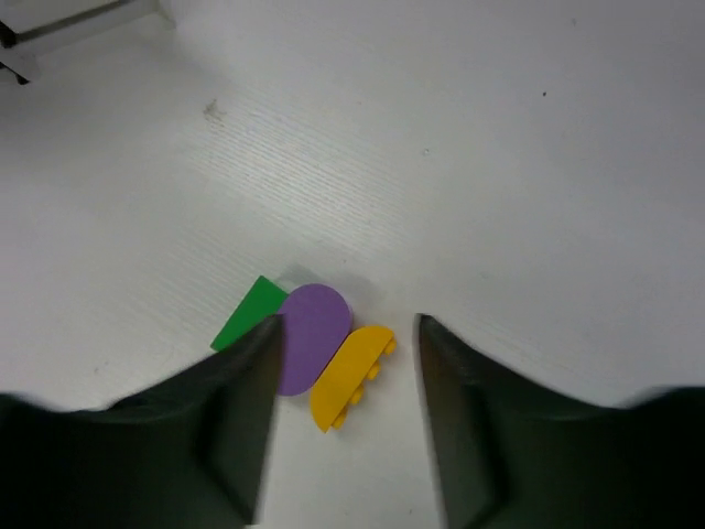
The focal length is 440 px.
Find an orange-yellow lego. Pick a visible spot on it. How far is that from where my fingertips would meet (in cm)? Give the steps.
Where the fingertips would meet: pixel (348, 323), depth ~ 14.9 cm
Orange-yellow lego: pixel (336, 390), depth ~ 22.5 cm
Forward = object depth - fingertip depth = 22.5 - 14.9 = 7.6 cm
Right of the fingertips ~ -0.6 cm
Down from the fingertips ~ 4.5 cm
Total distance = sqrt(forward**2 + right**2 + down**2) = sqrt(7.6**2 + (-0.6)**2 + 4.5**2) = 8.9 cm
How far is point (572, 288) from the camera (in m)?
0.257
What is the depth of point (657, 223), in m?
0.260
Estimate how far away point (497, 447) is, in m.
0.062
